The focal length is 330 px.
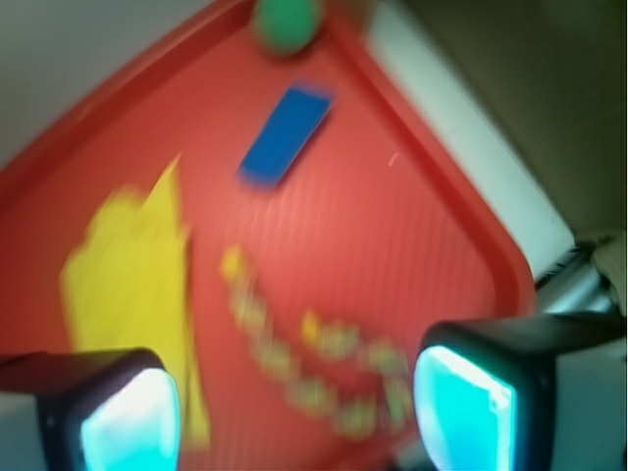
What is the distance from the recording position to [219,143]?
0.209 m

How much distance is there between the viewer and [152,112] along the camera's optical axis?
0.211 m

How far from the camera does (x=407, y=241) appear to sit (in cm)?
20.5

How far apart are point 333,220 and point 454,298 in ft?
0.301

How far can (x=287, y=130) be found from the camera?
207 millimetres

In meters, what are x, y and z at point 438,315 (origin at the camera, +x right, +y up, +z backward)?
(0.088, -0.047, -0.202)

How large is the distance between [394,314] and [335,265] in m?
0.048

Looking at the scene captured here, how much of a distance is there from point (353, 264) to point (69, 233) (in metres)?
0.191

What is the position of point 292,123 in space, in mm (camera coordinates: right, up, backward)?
(-3, 75, -207)

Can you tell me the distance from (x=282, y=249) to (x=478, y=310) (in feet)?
0.428

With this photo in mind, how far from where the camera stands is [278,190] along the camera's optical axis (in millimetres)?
208

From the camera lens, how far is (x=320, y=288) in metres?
0.204

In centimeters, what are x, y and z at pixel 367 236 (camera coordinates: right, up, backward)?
(4.4, 0.2, -20.6)

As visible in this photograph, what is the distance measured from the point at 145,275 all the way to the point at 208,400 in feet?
0.294

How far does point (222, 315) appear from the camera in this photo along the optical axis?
0.203 meters

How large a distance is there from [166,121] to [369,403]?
0.735 ft

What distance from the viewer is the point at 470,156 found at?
0.685 ft

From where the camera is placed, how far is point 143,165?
0.690 feet
